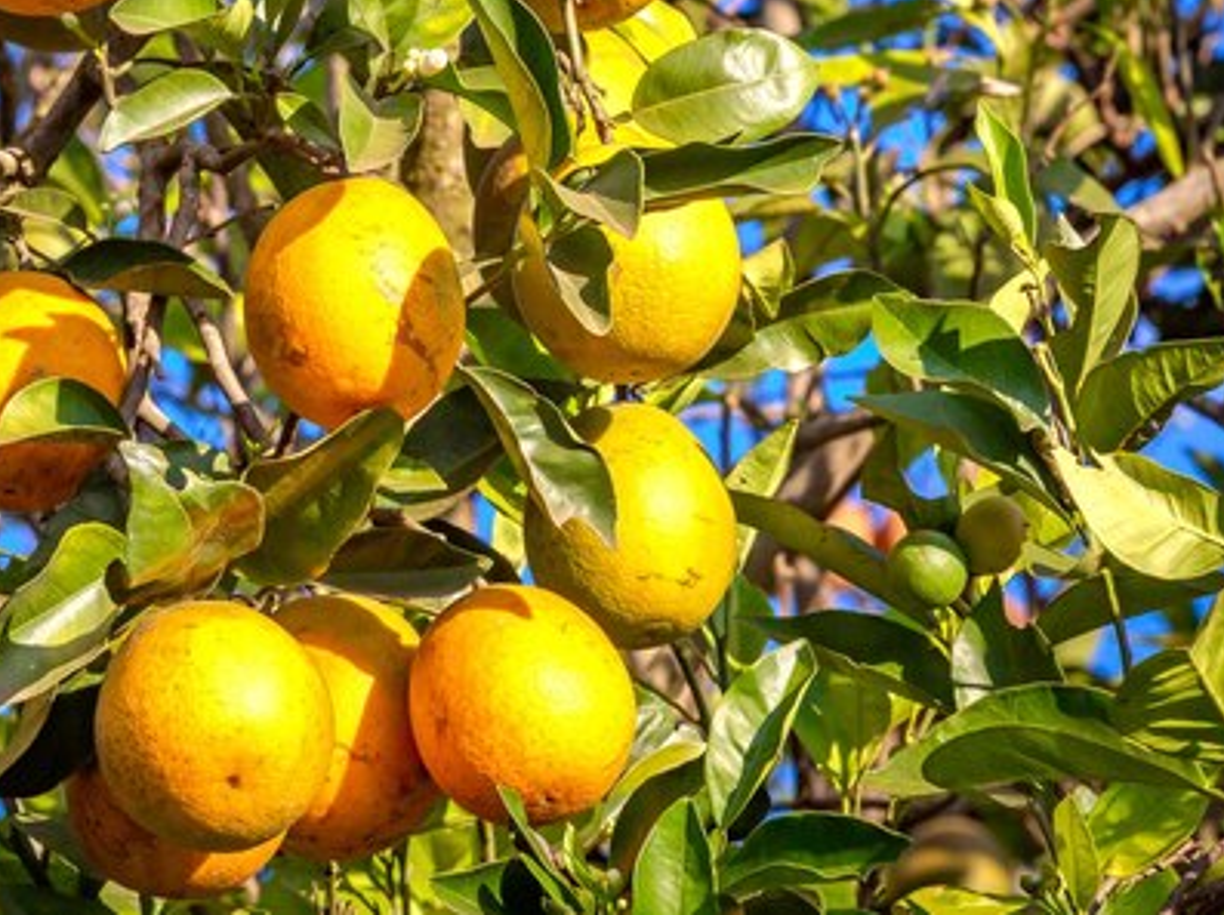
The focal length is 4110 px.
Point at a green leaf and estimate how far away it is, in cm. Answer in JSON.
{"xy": [1025, 747], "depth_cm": 120.1}
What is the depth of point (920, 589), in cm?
129.8
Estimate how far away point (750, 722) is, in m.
1.23
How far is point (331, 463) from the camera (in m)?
1.13
